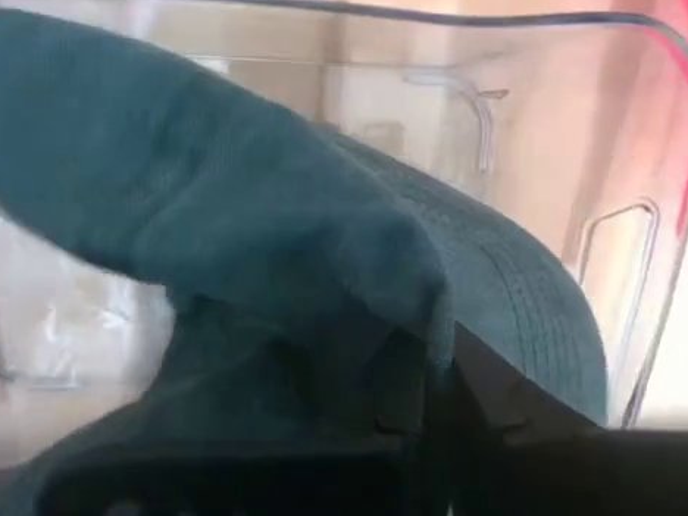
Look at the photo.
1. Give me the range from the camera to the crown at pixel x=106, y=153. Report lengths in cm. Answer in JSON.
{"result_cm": 15.8}
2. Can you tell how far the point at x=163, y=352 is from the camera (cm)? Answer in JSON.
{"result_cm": 22.9}
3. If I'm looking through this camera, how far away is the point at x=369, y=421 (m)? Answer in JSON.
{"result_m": 0.062}
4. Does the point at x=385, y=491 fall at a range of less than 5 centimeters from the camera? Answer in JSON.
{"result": true}
